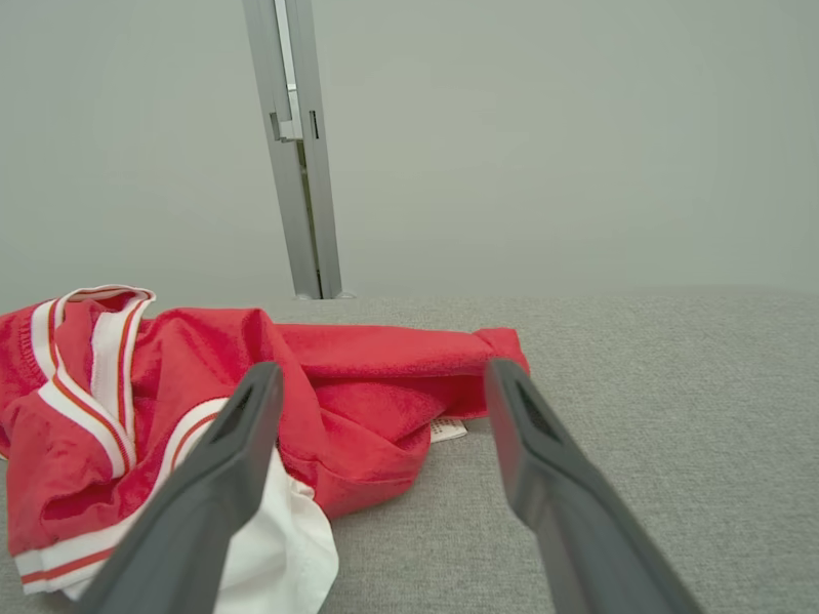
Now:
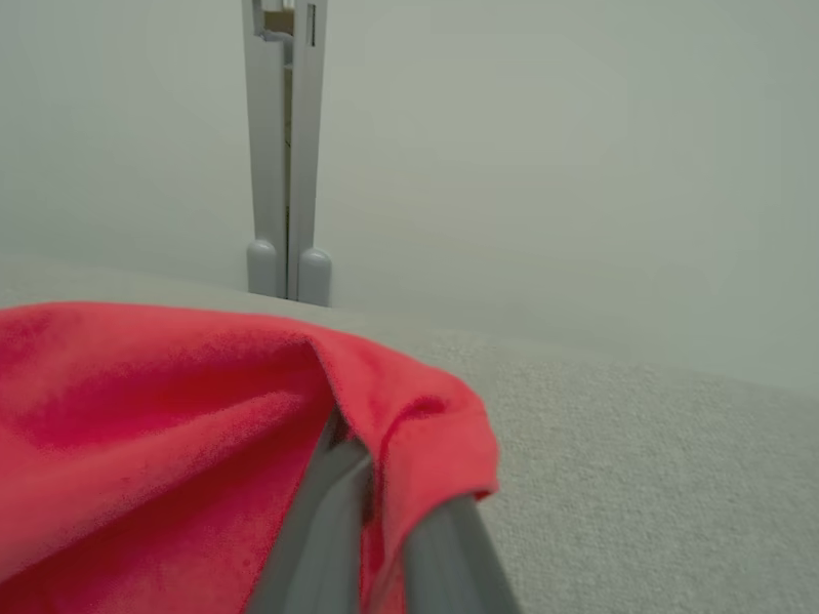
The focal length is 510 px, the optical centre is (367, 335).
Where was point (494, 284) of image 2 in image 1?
[495, 288]
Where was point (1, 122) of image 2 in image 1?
[94, 245]
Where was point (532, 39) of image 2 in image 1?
[471, 97]
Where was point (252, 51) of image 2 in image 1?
[275, 152]
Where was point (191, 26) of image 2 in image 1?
[229, 144]
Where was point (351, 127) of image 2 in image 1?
[355, 190]
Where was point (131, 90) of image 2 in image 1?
[190, 199]
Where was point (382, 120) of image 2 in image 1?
[377, 179]
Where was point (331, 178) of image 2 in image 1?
[348, 232]
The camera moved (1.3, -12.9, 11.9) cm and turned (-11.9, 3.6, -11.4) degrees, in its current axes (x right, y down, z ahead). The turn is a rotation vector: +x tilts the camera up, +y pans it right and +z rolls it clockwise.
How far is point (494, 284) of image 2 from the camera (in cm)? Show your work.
Match in image 1: (495, 288)
Lens distortion: small
With the camera's turn undone = (495, 288) rotated by (11.9, -3.6, 11.4) degrees = (483, 204)
Disparity in y = 204 - 284 = -80 px
Pixels from centre = 204 - 335 = -131 px
Depth = (focal length * move down - pixels from centre * move ahead) / disparity = (510 * (-12.9) - (-131) * 11.9) / (-80) = (-6579 - (-1558.9)) / (-80) = -5020.1 / (-80) = 62.8 cm
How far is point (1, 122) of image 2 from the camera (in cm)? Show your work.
Match in image 1: (94, 245)
Lens distortion: too large to triangulate
Depth ~ 59.1 cm
